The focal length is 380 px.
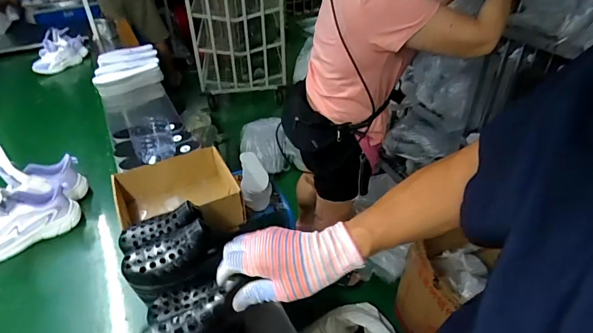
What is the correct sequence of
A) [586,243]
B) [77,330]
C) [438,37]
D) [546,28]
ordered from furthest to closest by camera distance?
[546,28], [438,37], [77,330], [586,243]

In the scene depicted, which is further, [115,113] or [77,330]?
[115,113]

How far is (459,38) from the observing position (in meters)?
0.875

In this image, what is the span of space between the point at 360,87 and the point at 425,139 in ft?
2.779

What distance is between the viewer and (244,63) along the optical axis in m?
2.798

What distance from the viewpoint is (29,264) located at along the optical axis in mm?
865

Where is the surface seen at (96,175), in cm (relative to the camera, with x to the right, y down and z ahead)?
(-63.1, 2.9, 116.7)

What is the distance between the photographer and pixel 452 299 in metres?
1.100

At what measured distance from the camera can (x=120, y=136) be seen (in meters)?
1.136

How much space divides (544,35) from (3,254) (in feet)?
4.872

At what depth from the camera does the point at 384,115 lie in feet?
3.694

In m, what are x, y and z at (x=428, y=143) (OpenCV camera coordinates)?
(0.582, -0.100, 1.737)

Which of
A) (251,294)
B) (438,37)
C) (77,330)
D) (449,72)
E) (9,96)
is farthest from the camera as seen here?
(9,96)

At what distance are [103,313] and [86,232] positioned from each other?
0.293 metres

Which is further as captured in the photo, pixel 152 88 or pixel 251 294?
pixel 152 88

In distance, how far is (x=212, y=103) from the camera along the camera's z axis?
9.103 feet

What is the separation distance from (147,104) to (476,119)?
50.73 inches

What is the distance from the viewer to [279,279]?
41.2 centimetres

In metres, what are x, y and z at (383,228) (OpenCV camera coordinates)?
(0.097, 0.071, 0.437)

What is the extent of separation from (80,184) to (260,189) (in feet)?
1.619

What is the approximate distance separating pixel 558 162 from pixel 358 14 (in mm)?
709

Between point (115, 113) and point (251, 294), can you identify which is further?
point (115, 113)

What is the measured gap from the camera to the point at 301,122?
3.563 feet
